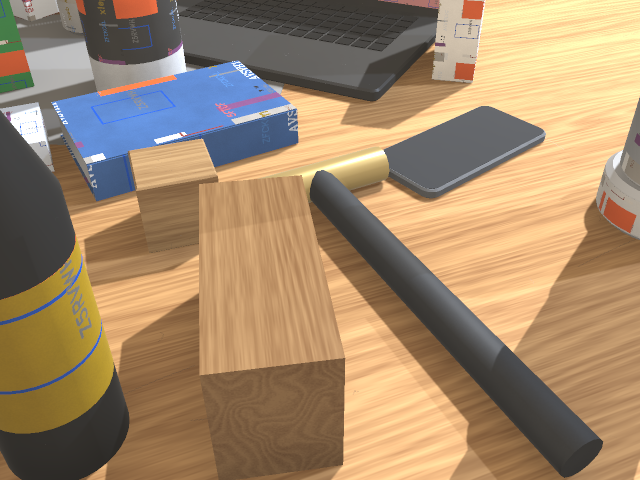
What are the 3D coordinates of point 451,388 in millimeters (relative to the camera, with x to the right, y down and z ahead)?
(70, 79, 347)

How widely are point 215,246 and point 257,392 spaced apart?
0.278 feet

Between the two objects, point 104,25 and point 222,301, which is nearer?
point 222,301

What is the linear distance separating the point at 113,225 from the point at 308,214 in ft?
0.61

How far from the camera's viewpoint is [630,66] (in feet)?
2.22

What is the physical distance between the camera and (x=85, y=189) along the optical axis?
0.50m

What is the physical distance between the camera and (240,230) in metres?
0.33

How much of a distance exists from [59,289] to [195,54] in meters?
0.48

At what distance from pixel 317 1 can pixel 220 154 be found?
0.38 metres

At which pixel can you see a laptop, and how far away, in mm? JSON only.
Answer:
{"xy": [312, 40], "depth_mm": 708}

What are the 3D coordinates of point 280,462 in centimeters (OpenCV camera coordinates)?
(-1.8, 10.3, 30.2)

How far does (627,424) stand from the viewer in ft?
1.07

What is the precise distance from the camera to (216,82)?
577 millimetres

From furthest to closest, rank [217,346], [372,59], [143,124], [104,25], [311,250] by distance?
1. [372,59]
2. [104,25]
3. [143,124]
4. [311,250]
5. [217,346]

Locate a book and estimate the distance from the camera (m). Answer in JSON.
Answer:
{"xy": [174, 116], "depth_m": 0.526}

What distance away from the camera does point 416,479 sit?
30.5 cm

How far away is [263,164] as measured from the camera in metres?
0.53

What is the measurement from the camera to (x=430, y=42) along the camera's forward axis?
71.3 centimetres

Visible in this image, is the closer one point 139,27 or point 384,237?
point 384,237
